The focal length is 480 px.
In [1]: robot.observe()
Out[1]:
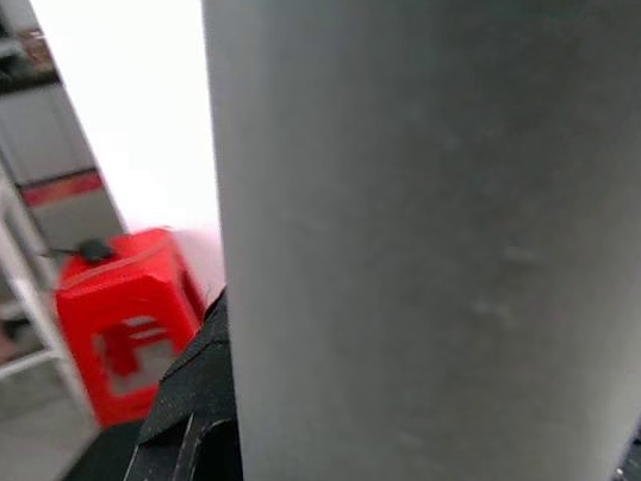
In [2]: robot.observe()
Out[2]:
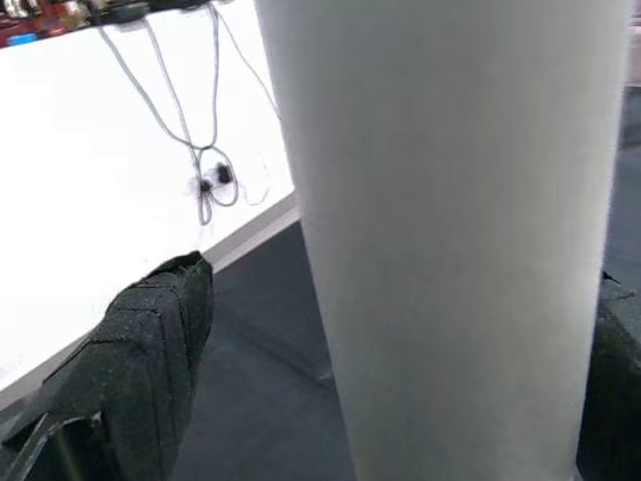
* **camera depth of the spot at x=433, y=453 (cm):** 6.7
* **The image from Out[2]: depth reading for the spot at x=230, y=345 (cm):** 34.7
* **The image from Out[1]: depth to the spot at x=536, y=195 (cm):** 4.2
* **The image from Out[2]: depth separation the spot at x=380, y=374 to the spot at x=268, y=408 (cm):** 22.7
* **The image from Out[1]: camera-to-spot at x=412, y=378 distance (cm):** 5.0
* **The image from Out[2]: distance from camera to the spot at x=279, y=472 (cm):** 25.4
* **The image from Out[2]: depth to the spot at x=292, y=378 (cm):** 30.9
